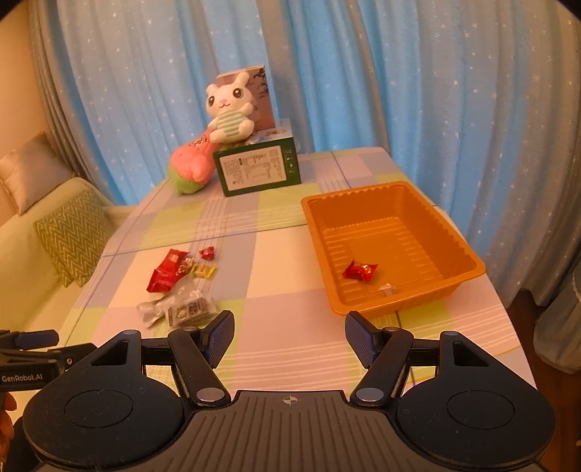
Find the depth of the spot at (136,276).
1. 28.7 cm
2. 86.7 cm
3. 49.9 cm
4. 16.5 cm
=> 3.
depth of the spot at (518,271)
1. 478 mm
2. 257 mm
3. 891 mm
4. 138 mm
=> 3.
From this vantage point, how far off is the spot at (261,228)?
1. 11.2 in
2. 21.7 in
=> 2.
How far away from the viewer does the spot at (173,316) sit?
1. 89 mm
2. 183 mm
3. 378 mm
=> 3.
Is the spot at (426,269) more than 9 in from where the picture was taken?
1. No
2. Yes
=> 2.
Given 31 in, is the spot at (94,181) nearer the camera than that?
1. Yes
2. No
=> 2.
